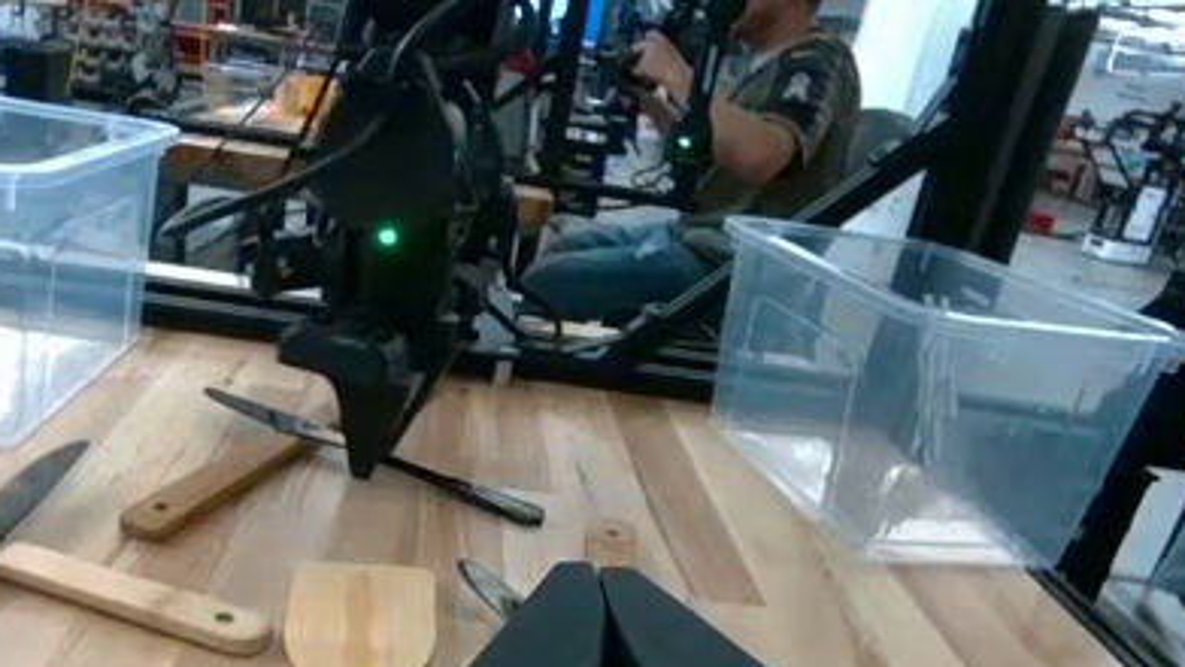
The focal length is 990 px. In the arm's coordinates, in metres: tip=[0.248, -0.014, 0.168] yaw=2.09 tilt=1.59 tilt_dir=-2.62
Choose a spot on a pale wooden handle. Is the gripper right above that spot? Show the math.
Pale wooden handle: pixel (180, 613)
Spot straight below the gripper: below the image
Error right in the image ≈ -0.111 m
Error up in the image ≈ 0.228 m
Image right, in the arm's axes = (cos(yaw), sin(yaw)) = (cos(2.09), sin(2.09)) = (-0.496, 0.868)
Image up, in the arm's axes = (-sin(yaw), cos(yaw)) = (-0.868, -0.496)
Move = error right × image right + error up × image up = -0.111 × (-0.496, 0.868) + 0.228 × (-0.868, -0.496) = (-0.143, -0.209) m
Target = tip + move = (0.248, -0.014) + (-0.143, -0.209) = (0.105, -0.223) m
Distance to move = √((-0.143)² + (-0.209)²) = 0.253 m
Lined up (within 0.02 m)? 0.253 ≥ 0.02, so no
